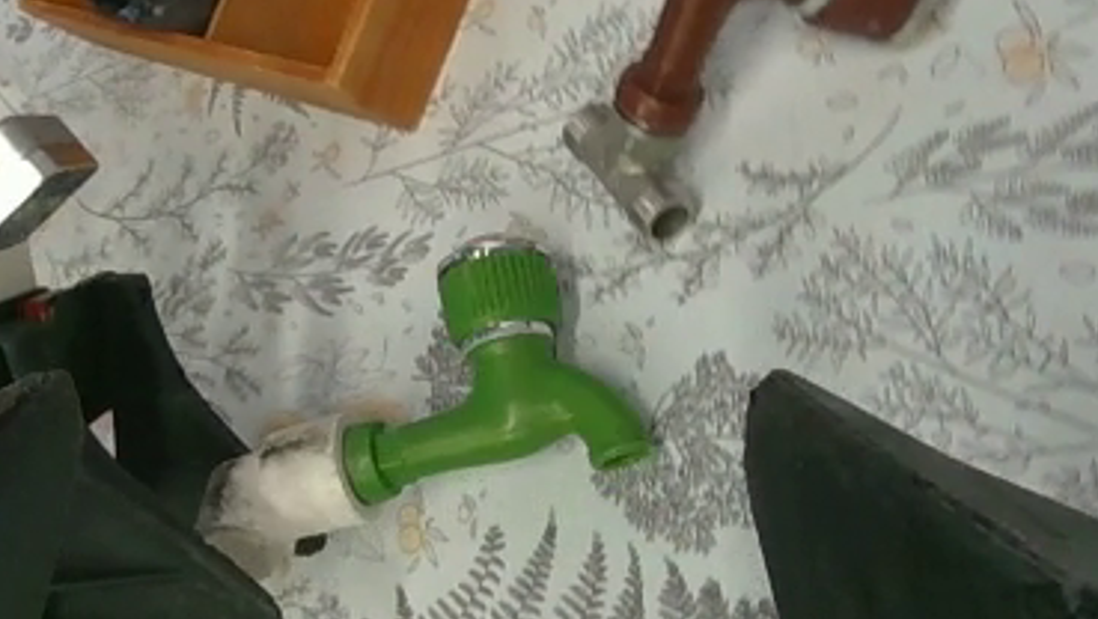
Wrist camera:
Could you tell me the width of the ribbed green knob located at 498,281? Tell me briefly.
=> roughly 3.8 centimetres
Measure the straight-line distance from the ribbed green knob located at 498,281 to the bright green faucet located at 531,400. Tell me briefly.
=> Close to 4.0 centimetres.
